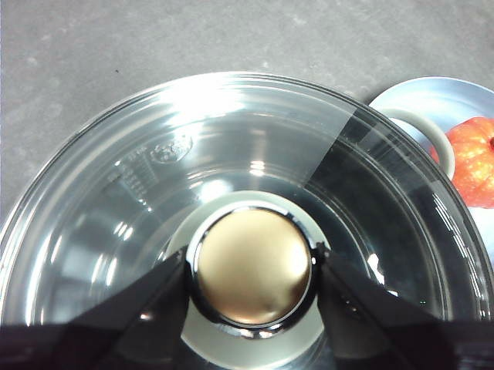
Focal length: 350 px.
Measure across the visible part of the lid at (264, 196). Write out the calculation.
True size ~ 23.6 cm
Endpoints: (21, 200), (457, 194)
Size in the image = sqrt((457 - 21)**2 + (200 - 194)**2) = 436 px
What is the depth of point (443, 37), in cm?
41.5
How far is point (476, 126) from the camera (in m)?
0.307
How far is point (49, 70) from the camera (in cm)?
37.7
